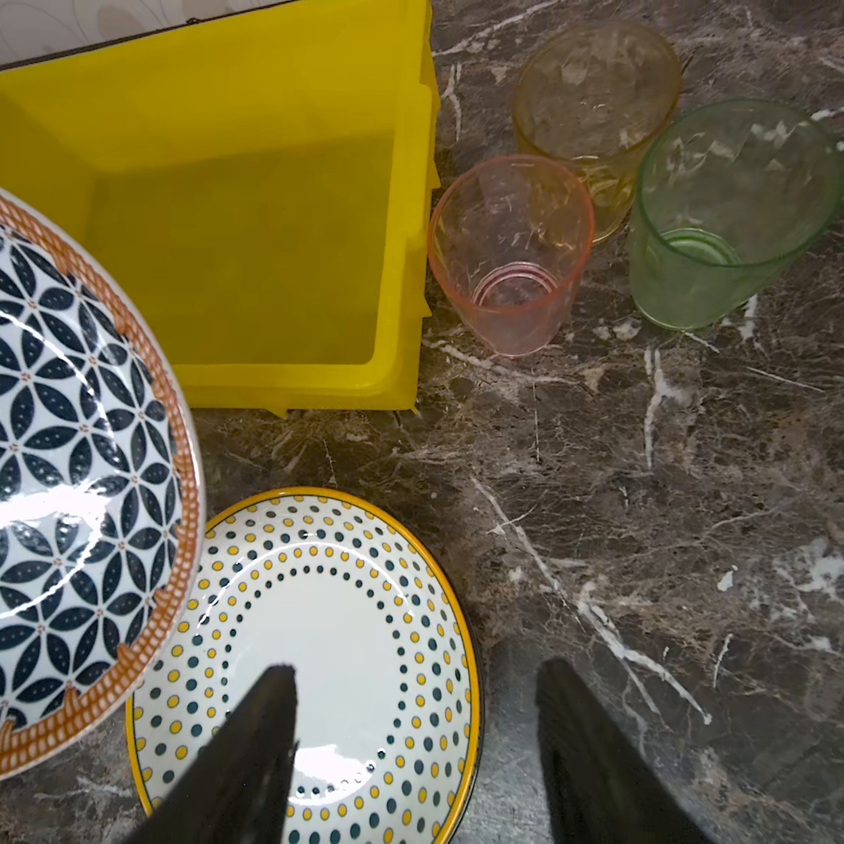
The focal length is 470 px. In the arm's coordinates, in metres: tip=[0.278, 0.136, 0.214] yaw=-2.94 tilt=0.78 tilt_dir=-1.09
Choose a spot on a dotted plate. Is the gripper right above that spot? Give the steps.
Dotted plate: at (327, 621)
Where the gripper would land: (503, 601)
Offset right in the picture ≈ -0.104 m
Offset up in the picture ≈ -0.010 m
Picture right, in the arm's axes = (cos(yaw), sin(yaw)) = (cos(-2.94), sin(-2.94)) = (-0.980, -0.200)
Picture up, in the arm's axes = (-sin(yaw), cos(yaw)) = (0.200, -0.980)
Move = offset right · picture right + offset up · picture up = -0.104 · (-0.980, -0.200) + (-0.010) · (0.200, -0.980) = (0.100, 0.031) m
New position = tip + move = (0.278, 0.136) + (0.100, 0.031) = (0.378, 0.167) m
Distance to move = √(0.100² + 0.031²) = 0.105 m
Lined up (within 0.02 m)? 0.105 ≥ 0.02, so no
